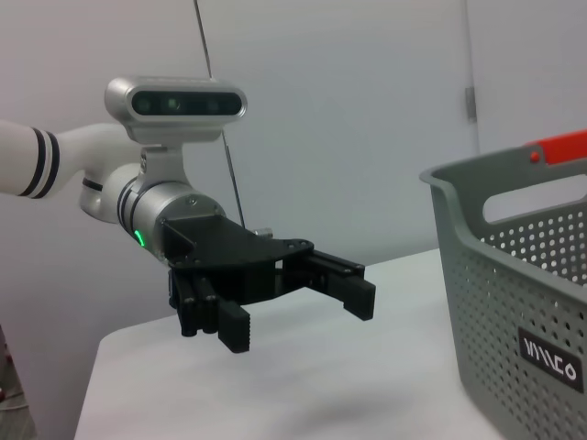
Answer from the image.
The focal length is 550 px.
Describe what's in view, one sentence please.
A white robot arm with a black two-finger gripper and a camera mounted on it hangs over a white table, next to a grey plastic basket with a red piece on its rim.

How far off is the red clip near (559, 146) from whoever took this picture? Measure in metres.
0.502 meters

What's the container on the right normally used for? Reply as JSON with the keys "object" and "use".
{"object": "plastic basket", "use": "storing and carrying items"}

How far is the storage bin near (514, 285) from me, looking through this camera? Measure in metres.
0.349 meters

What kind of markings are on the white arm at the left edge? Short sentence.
It has black bands running around it.

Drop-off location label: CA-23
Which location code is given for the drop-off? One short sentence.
The drop-off location is CA-23.

